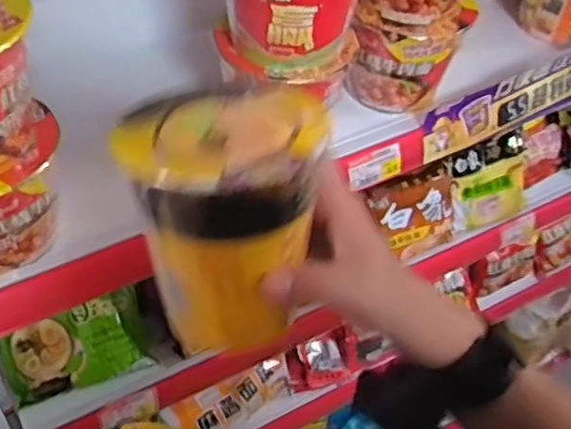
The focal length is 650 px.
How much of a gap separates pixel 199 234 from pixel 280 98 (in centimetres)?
9.0

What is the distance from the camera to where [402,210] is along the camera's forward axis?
2.906 ft

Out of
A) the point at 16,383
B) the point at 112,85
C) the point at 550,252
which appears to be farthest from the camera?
the point at 550,252

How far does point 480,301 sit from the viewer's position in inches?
49.48

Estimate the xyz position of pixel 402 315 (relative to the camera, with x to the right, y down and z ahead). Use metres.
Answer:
(0.062, 0.054, 0.356)

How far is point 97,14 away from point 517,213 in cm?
66.5

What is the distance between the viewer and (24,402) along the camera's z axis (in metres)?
0.709

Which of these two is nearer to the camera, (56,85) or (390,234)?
(56,85)

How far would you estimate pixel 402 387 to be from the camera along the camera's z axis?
1.323 ft

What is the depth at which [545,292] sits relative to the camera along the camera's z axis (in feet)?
4.328

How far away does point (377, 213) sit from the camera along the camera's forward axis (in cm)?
88.4

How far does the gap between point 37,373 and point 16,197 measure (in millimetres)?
313

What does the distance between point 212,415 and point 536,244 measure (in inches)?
27.40

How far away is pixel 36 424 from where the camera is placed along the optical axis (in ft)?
2.307

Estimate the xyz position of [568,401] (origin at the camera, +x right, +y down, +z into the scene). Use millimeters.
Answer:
(167, 111, 403)

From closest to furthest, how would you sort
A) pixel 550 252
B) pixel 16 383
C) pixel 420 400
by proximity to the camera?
pixel 420 400, pixel 16 383, pixel 550 252

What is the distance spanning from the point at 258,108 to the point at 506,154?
0.704m

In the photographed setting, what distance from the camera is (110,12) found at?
74.3cm

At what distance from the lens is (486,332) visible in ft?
1.304

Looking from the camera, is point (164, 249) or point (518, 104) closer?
point (164, 249)

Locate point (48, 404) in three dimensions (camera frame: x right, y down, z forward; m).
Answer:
(-0.267, 0.213, 0.710)

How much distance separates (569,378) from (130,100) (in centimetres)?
154.4

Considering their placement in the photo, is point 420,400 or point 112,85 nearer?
point 420,400
